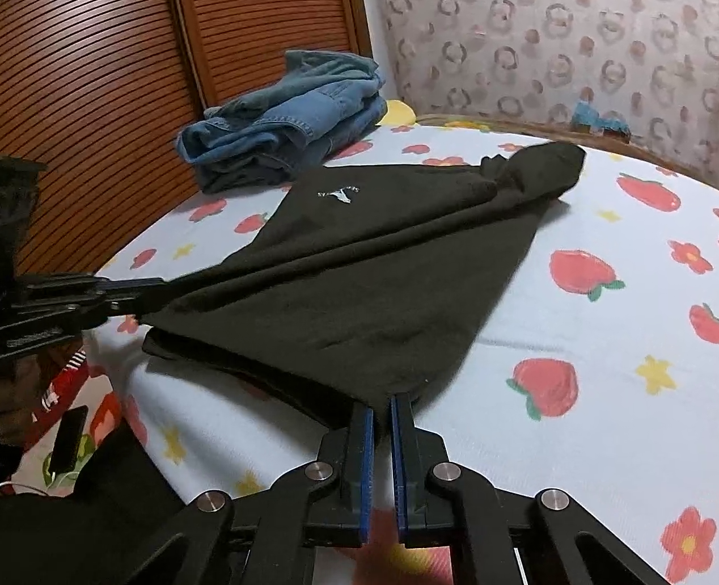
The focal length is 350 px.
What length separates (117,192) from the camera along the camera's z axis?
635mm

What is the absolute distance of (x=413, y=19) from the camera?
60.96 inches

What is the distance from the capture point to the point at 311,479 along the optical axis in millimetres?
76

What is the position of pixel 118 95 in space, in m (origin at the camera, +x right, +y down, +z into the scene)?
(-0.527, -0.431, 0.562)

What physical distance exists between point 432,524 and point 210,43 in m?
1.009

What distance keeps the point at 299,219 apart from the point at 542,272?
175 mm

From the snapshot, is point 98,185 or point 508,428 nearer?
point 508,428

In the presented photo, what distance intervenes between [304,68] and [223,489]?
482mm

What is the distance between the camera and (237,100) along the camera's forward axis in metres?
0.325

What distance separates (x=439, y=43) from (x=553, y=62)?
612 mm

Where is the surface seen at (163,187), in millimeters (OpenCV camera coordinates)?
(-463, -251, 733)

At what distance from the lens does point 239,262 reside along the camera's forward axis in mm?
213

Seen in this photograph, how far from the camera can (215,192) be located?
1.268 ft

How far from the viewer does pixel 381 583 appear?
3.55 inches

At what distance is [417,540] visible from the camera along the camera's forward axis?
0.064 m

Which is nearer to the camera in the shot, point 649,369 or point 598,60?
point 649,369

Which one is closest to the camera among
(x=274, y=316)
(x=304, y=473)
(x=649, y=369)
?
(x=304, y=473)
